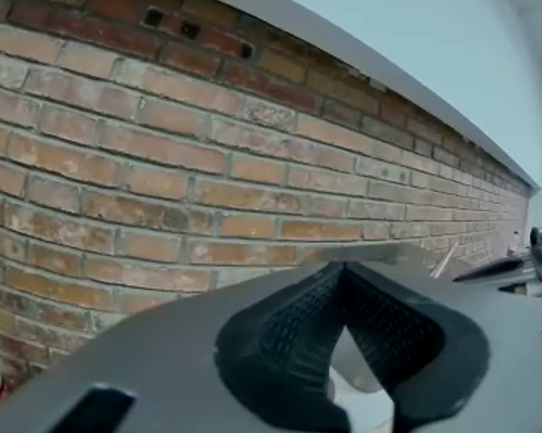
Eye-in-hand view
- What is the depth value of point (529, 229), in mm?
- Around 1488 millimetres.
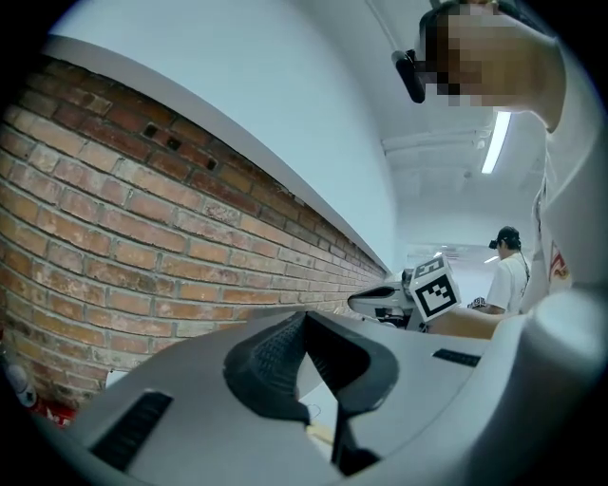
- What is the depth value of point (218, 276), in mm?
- Around 380 millimetres.
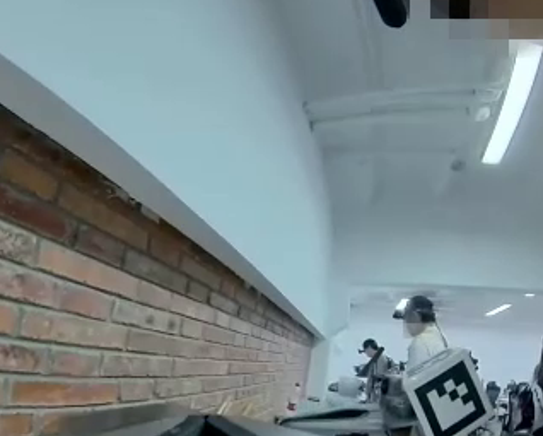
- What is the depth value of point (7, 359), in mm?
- Around 213 millimetres.
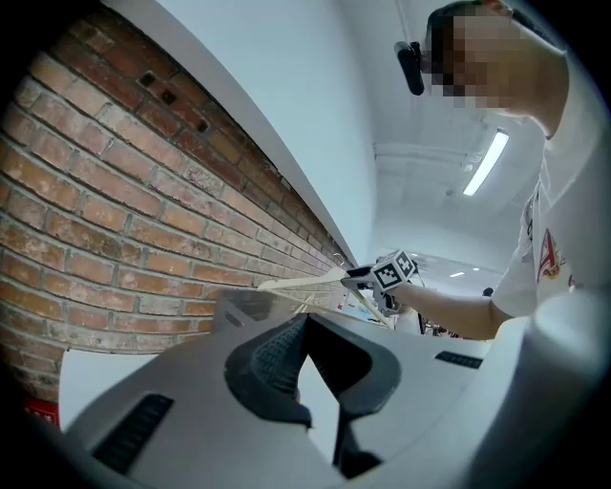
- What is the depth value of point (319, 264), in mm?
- Around 1079 millimetres.
